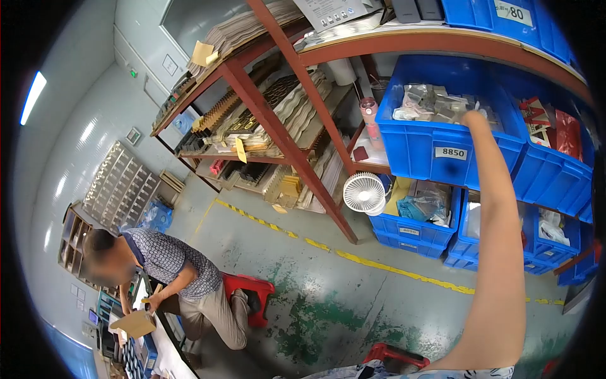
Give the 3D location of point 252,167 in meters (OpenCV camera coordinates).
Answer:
(-0.416, -0.193, 1.334)

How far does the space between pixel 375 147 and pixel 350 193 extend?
0.208 metres

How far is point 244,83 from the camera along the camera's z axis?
16.63 inches

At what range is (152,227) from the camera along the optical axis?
8.308ft

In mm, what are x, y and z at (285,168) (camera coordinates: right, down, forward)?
(-122, -124, 919)

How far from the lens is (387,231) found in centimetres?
89.9

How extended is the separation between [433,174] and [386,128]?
8.44 inches

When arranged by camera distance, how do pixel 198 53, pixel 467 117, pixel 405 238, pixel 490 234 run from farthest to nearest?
pixel 405 238 → pixel 198 53 → pixel 467 117 → pixel 490 234

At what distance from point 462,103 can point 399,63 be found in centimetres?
30.0

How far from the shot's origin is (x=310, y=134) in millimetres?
652

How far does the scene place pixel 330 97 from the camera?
0.757 m

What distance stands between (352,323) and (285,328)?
46.0 cm

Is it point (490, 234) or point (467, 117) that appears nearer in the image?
point (490, 234)

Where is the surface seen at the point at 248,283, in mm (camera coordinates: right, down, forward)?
(-426, 604, 1163)

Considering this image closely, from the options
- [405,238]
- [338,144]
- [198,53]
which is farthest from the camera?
[405,238]

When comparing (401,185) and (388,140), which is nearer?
(388,140)

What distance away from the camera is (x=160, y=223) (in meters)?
2.650

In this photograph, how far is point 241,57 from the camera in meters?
0.391

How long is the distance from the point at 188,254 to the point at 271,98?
0.845 m

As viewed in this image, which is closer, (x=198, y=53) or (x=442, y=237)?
(x=198, y=53)

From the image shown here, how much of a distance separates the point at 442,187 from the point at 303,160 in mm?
707

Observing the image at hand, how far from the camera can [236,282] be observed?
1096 mm

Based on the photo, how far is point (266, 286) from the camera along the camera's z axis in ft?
4.075
